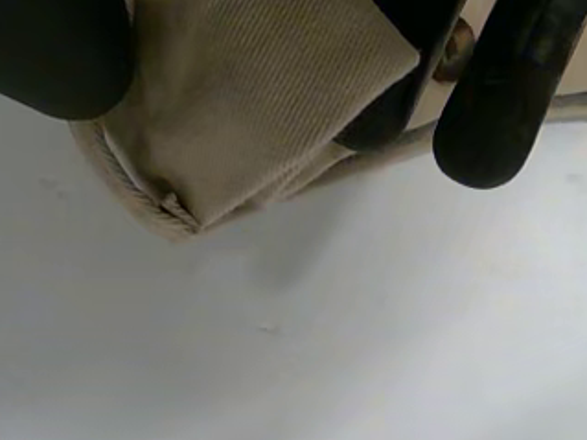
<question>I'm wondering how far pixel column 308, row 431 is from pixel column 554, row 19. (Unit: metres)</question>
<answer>roughly 0.114 m</answer>
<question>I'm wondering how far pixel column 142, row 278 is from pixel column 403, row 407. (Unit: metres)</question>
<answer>roughly 0.077 m</answer>
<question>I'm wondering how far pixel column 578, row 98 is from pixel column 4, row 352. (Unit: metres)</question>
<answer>roughly 0.192 m</answer>
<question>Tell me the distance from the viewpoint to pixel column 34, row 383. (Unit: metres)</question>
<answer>roughly 0.157 m</answer>
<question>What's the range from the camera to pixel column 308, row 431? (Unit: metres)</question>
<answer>roughly 0.182 m</answer>
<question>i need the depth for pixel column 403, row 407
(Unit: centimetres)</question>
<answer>roughly 19.4 cm</answer>
